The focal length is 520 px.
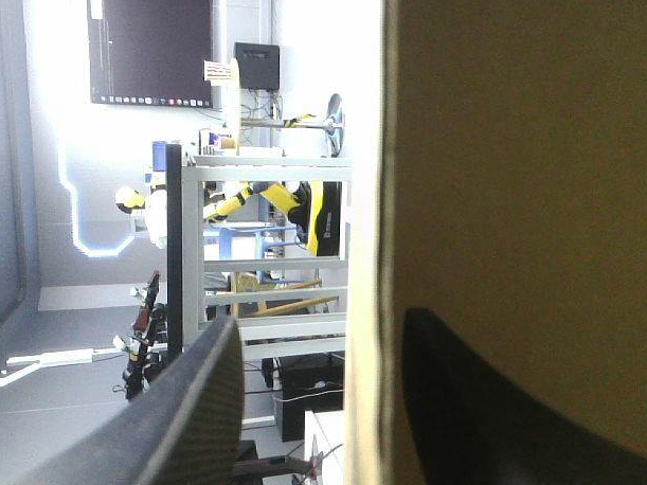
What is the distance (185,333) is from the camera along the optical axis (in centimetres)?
180.8

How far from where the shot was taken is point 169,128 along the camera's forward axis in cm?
619.1

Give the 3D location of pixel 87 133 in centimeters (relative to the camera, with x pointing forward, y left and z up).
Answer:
(604.7, 275.1, 126.9)

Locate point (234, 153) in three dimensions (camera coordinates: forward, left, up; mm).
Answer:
(3503, 601, 607)

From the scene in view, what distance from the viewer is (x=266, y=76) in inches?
239.89

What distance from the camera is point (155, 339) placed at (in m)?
2.068

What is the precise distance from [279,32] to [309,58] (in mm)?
1683

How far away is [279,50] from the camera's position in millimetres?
5977

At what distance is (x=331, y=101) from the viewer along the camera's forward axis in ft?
12.392

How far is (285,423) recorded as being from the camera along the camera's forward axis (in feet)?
7.696

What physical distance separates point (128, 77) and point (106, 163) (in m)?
1.053

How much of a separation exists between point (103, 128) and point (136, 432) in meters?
6.648

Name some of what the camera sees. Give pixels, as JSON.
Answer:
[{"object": "raised back wall", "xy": [510, 144]}]

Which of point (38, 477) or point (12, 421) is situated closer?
point (38, 477)

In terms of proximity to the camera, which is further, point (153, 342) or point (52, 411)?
point (52, 411)

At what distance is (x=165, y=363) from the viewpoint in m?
2.044

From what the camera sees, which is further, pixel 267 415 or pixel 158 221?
pixel 267 415

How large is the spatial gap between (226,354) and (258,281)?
184.67 inches
